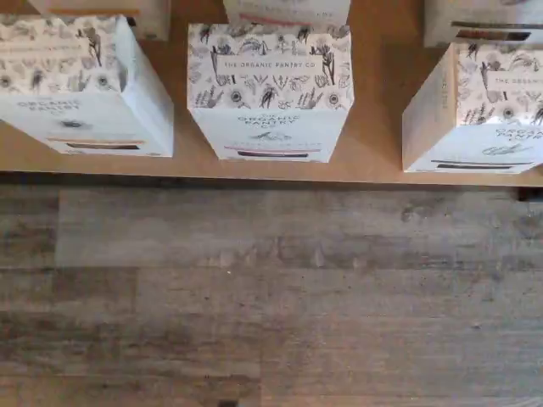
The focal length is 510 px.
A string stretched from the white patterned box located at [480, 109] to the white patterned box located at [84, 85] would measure 11.2 inches.
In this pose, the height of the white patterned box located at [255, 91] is 7.4 inches.
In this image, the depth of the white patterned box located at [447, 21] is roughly 19.8 inches.
